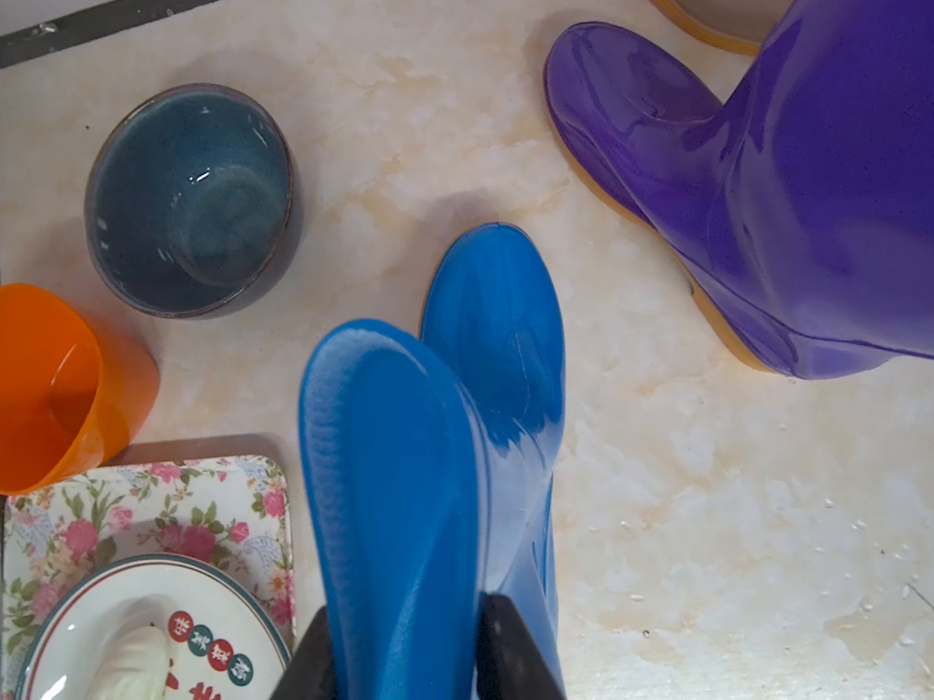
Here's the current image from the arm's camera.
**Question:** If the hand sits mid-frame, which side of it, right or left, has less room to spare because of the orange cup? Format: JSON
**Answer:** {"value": "left"}

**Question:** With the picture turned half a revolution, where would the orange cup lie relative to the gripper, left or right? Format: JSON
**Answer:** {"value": "right"}

